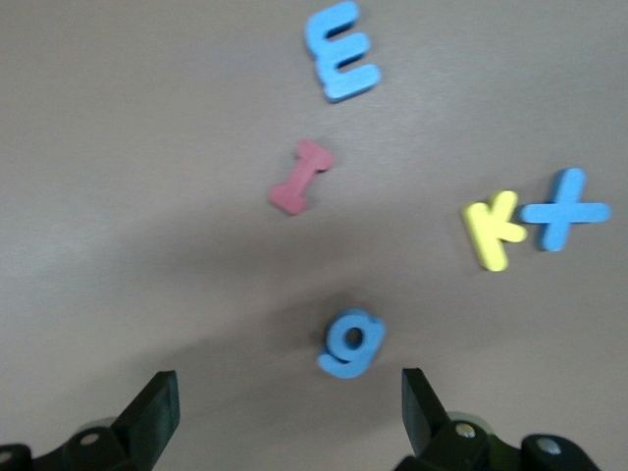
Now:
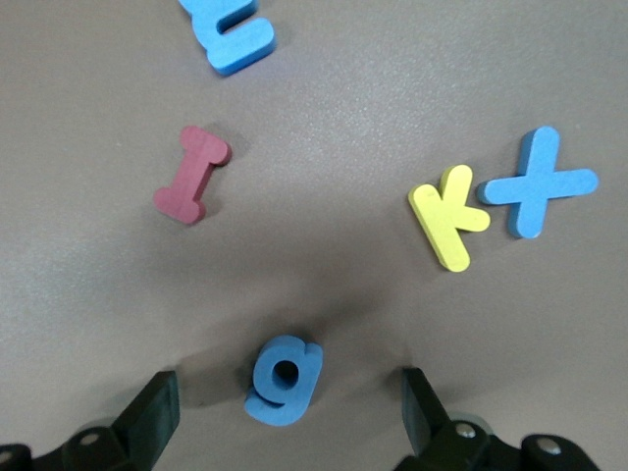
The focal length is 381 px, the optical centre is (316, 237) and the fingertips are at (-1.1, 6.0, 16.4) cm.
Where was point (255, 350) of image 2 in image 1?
[330, 318]
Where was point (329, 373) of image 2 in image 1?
[386, 341]
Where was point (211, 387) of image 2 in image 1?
[292, 344]
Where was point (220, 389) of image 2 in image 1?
[299, 346]
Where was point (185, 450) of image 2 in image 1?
[265, 392]
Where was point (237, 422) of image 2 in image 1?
[310, 373]
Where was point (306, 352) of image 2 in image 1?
[371, 322]
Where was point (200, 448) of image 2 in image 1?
[277, 392]
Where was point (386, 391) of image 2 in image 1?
[430, 358]
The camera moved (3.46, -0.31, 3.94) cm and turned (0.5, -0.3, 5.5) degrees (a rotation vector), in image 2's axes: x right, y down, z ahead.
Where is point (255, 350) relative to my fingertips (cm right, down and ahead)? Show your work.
In image 1: (330, 318)
Lens distortion: small
With the camera's turn undone = (330, 318) rotated by (-0.5, 0.3, -5.5) degrees = (340, 320)
Disparity in x = 340 − 255 = 85 px
Pixels from centre = 340 − 316 = 24 px
Depth = (focal length × move right − pixels from centre × move ahead) / disparity = (381 × 3.46 − 24 × 3.94) / 85 = (1318.26 − 94.56) / 85 = 1223.7 / 85 = 14.4 cm
Right of the camera = (x − centre x) × depth / focal length = (255 − 316) × 14.4 / 381 = -2.3 cm
Down from the camera = (y − centre y) × depth / focal length = (350 − 237) × 14.4 / 381 = 4.3 cm
Offset = (right, down, depth) − fingertips = (-2.3, 4.3, 14.4) − (-1.1, 6.0, 16.4) = (-1.2, -1.7, -2.0) cm
Between the fingers? no
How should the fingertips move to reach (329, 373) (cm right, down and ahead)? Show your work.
In image 1: (386, 341)
Lens distortion: small
With the camera's turn undone = (386, 341) rotated by (-0.5, 0.3, -5.5) degrees = (398, 337)
Disparity in x = 398 − 329 = 69 px
Pixels from centre = 398 − 316 = 82 px
Depth = (focal length × move right − pixels from centre × move ahead) / disparity = (381 × 3.46 − 82 × 3.94) / 69 = (1318.26 − 323.08) / 69 = 995.18 / 69 = 14.4 cm
Right of the camera = (x − centre x) × depth / focal length = (329 − 316) × 14.4 / 381 = 0.5 cm
Down from the camera = (y − centre y) × depth / focal length = (373 − 237) × 14.4 / 381 = 5.1 cm
Offset = (right, down, depth) − fingertips = (0.5, 5.1, 14.4) − (-1.1, 6.0, 16.4) = (1.6, -0.9, -2.0) cm
Between the fingers? yes
